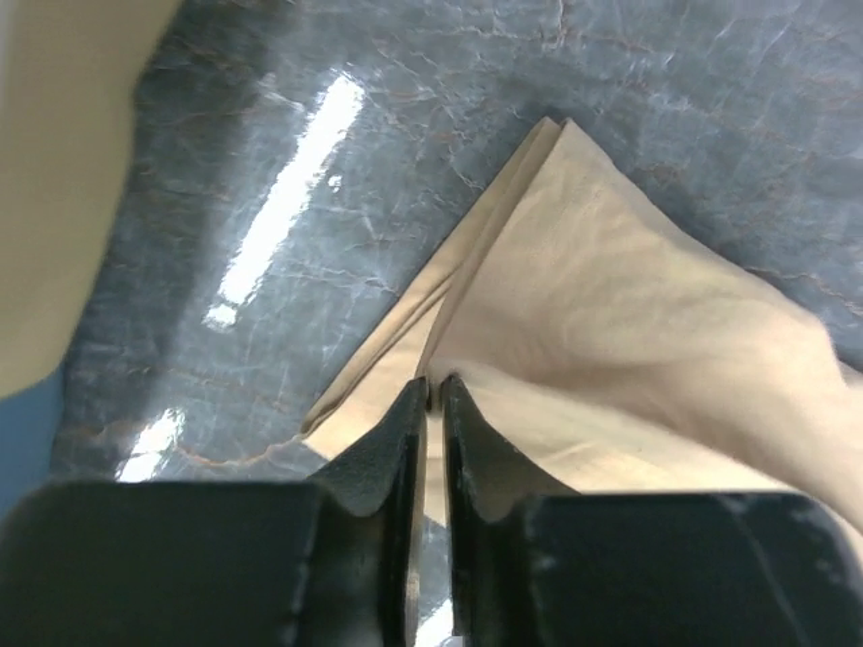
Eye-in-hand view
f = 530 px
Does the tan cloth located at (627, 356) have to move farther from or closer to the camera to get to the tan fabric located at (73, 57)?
Closer.

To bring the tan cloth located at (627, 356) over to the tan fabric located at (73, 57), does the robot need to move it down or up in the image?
Up.

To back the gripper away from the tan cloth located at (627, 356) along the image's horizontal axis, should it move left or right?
Left.

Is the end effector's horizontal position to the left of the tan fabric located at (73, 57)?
No.

